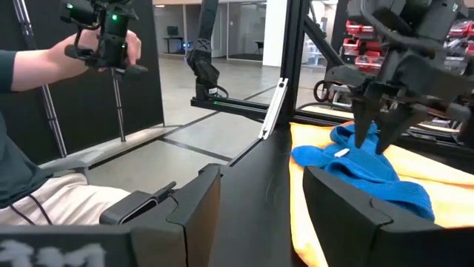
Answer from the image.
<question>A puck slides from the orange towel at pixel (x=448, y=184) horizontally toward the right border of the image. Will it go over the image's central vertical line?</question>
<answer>no</answer>
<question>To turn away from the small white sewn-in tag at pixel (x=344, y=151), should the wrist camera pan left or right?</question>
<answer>left</answer>
